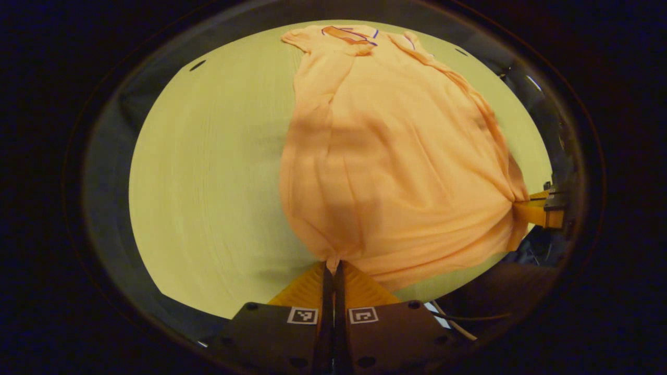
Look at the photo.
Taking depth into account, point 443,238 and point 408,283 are 0.08 m apart.
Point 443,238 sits 0.18 m from the camera.
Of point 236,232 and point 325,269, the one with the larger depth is point 236,232.
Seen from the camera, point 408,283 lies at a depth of 0.18 m.
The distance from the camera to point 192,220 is 0.17 m.
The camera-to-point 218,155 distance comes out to 0.18 m.
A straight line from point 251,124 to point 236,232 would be 0.16 m long.
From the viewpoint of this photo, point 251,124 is 0.18 m away.
